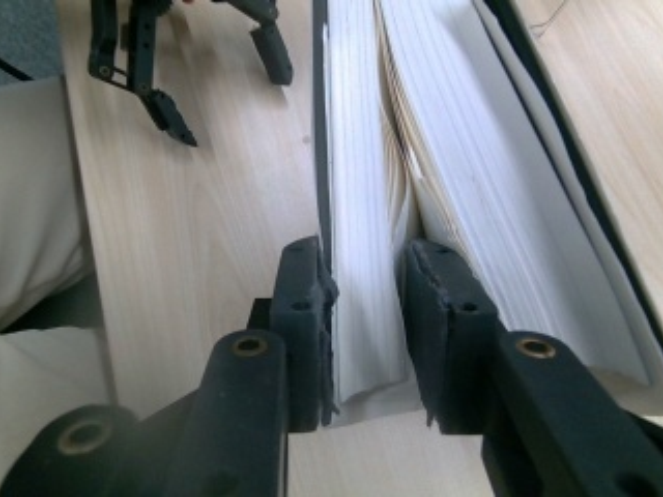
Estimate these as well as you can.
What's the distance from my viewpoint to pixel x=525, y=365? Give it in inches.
Somewhere near 2.6 inches.
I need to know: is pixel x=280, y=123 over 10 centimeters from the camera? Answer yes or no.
yes
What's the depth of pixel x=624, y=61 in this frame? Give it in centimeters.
39.5 centimeters from the camera.
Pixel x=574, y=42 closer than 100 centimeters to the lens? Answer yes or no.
yes
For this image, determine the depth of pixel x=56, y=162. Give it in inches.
14.2 inches or so.
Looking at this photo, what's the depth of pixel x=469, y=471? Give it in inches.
Somewhere near 10.5 inches.
